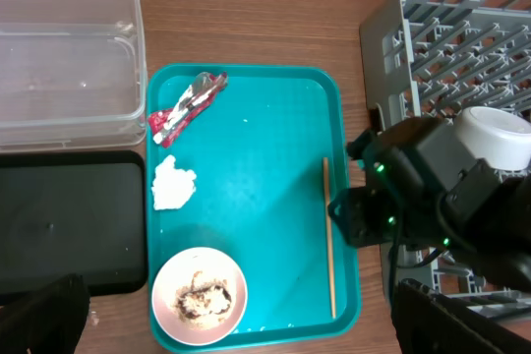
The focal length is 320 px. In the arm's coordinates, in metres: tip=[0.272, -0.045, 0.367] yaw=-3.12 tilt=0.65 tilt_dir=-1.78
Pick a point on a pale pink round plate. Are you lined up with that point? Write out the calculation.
Pale pink round plate: pixel (200, 259)
Where the gripper would land if lowered straight down: (195, 247)
Error right in the image ≈ 0.007 m
Error up in the image ≈ -0.016 m
Image right, in the arm's axes = (cos(yaw), sin(yaw)) = (cos(-3.12), sin(-3.12)) = (-1.000, -0.022)
Image up, in the arm's axes = (-sin(yaw), cos(yaw)) = (0.022, -1.000)
Move = error right · image right + error up · image up = 0.007 · (-1.000, -0.022) + (-0.016) · (0.022, -1.000) = (-0.007, 0.016) m
New position = tip + move = (0.272, -0.045) + (-0.007, 0.016) = (0.265, -0.029) m
Length of the move = √((-0.007)² + 0.016²) = 0.017 m
Lined up (within 0.02 m)? 0.017 < 0.02, so yes
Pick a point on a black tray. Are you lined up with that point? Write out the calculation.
Black tray: pixel (36, 215)
Where the gripper would land if lowered straight down: (195, 247)
Error right in the image ≈ -0.214 m
Error up in the image ≈ 0.039 m
Image right, in the arm's axes = (cos(yaw), sin(yaw)) = (cos(-3.12), sin(-3.12)) = (-1.000, -0.022)
Image up, in the arm's axes = (-sin(yaw), cos(yaw)) = (0.022, -1.000)
Move = error right · image right + error up · image up = -0.214 · (-1.000, -0.022) + 0.039 · (0.022, -1.000) = (0.215, -0.034) m
New position = tip + move = (0.272, -0.045) + (0.215, -0.034) = (0.487, -0.079) m
Length of the move = √(0.215² + (-0.034)²) = 0.218 m
Lined up (within 0.02 m)? 0.218 ≥ 0.02, so no
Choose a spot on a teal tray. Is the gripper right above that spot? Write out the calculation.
Teal tray: pixel (255, 144)
Where the gripper would land if lowered straight down: (195, 247)
Error right in the image ≈ 0.087 m
Error up in the image ≈ 0.155 m
Image right, in the arm's axes = (cos(yaw), sin(yaw)) = (cos(-3.12), sin(-3.12)) = (-1.000, -0.022)
Image up, in the arm's axes = (-sin(yaw), cos(yaw)) = (0.022, -1.000)
Move = error right · image right + error up · image up = 0.087 · (-1.000, -0.022) + 0.155 · (0.022, -1.000) = (-0.084, -0.157) m
New position = tip + move = (0.272, -0.045) + (-0.084, -0.157) = (0.188, -0.202) m
Length of the move = √((-0.084)² + (-0.157)²) = 0.178 m
Lined up (within 0.02 m)? 0.178 ≥ 0.02, so no
